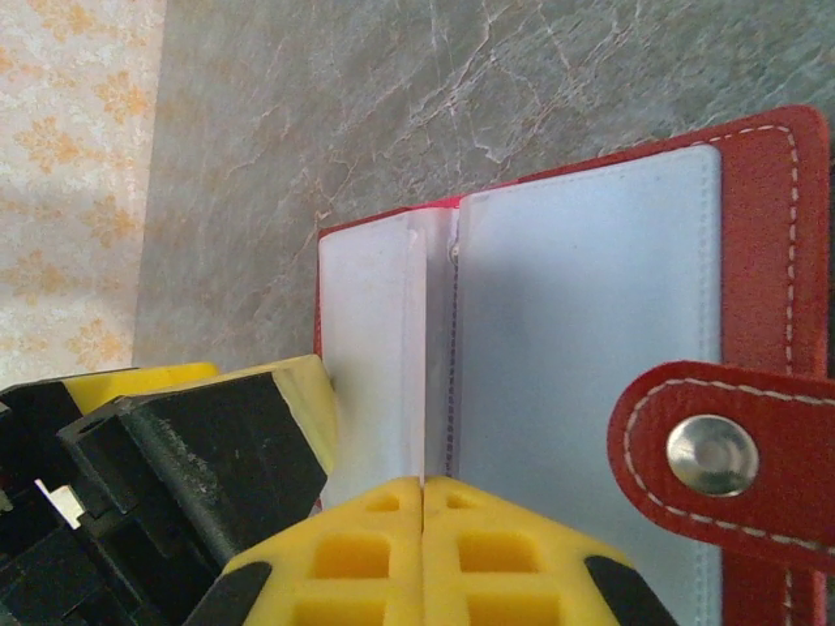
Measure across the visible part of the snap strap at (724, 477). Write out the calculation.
Real span ≈ 2.0 cm
Edges: (715, 543), (740, 367)
Span in pixels = sqrt((740 - 715)^2 + (543 - 367)^2) = 178 px
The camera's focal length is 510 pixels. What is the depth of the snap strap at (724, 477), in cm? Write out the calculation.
Depth = focal length * real span / span in pixels = 510 * 2.0 / 178 = 5.7 cm
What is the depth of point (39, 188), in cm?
53.7
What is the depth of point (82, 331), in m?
0.565
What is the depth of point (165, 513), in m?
0.119
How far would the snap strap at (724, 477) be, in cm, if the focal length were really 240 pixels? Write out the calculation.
Depth = focal length * real span / span in pixels = 240 * 2.0 / 178 = 2.7 cm
